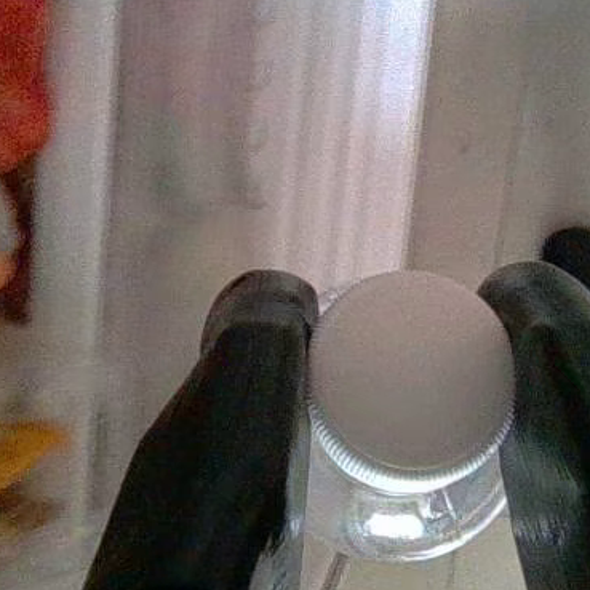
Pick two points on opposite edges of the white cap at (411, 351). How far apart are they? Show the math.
Real size ≈ 2.8 cm
Edge pixels: (411, 272), (411, 491)
Apparent size = 491 - 272 = 219 px
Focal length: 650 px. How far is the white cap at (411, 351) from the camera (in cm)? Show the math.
Depth = focal length · real size / apparent size = 650 · 2.8 / 219 = 8.3 cm
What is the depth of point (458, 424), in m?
0.083
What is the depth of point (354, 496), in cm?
9.1
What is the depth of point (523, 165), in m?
0.647
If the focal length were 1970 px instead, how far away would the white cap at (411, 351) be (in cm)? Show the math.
Depth = focal length · real size / apparent size = 1970 · 2.8 / 219 = 25.2 cm
